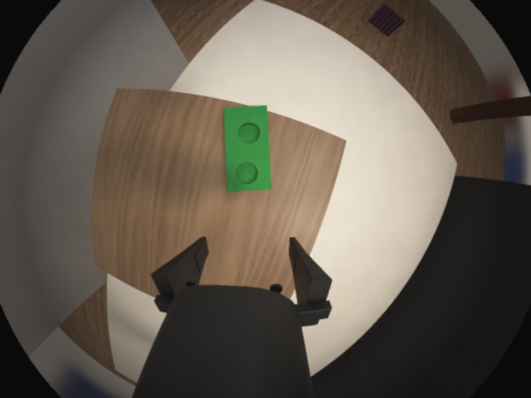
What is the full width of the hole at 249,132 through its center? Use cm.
2.7 cm.

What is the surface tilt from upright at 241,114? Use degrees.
90 degrees.

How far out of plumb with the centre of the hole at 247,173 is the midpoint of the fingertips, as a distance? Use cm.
5.3 cm.

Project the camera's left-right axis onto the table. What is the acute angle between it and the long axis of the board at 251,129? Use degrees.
87 degrees.

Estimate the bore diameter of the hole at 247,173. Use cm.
2.7 cm.

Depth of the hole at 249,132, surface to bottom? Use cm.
0.8 cm.

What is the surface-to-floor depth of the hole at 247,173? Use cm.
0.8 cm.

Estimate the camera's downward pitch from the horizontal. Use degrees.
81 degrees.

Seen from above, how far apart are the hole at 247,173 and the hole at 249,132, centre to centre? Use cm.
5.1 cm.

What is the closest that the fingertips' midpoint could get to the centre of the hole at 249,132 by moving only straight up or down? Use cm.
10.4 cm.

